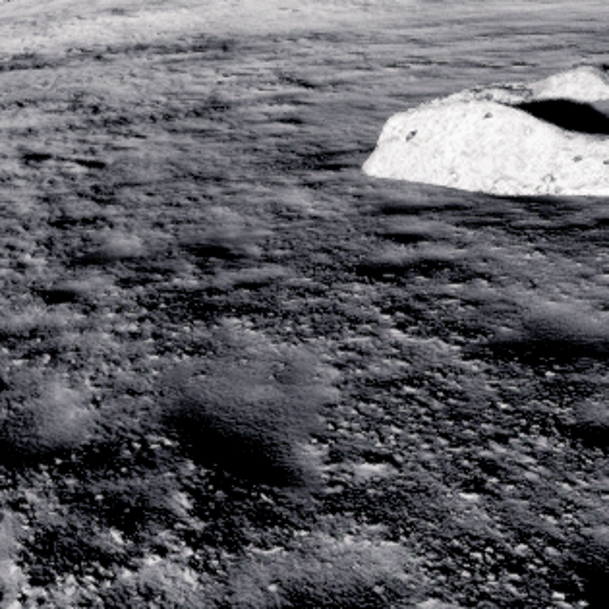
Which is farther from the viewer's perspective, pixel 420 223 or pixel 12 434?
pixel 420 223

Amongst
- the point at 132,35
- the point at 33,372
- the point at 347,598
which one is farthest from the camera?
the point at 132,35

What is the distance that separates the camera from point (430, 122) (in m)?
9.50

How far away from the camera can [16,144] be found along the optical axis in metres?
16.0

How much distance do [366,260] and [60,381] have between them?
3.44m

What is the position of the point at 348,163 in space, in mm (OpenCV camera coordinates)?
(789, -2603, 11202)

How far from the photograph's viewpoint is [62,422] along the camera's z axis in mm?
4569

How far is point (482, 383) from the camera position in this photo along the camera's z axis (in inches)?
174

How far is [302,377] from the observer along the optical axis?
4768 mm

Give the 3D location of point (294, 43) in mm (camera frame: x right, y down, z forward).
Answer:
(-499, -12433, 28567)

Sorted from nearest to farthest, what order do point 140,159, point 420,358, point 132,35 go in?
point 420,358, point 140,159, point 132,35

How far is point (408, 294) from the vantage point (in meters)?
5.91

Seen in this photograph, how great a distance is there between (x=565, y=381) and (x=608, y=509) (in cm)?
119

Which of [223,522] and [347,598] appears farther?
[223,522]

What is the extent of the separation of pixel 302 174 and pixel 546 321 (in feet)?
21.4

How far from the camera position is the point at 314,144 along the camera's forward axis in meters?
12.9

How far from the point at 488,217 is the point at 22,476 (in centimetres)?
593

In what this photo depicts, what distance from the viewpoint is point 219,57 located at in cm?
2717

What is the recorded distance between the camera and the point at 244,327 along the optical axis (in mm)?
5684

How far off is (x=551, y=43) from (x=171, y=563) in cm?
2262

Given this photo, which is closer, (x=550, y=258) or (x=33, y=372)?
(x=33, y=372)

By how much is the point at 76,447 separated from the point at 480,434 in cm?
268

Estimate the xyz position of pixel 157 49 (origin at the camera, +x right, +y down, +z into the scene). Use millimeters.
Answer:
(-8057, -13981, 32461)
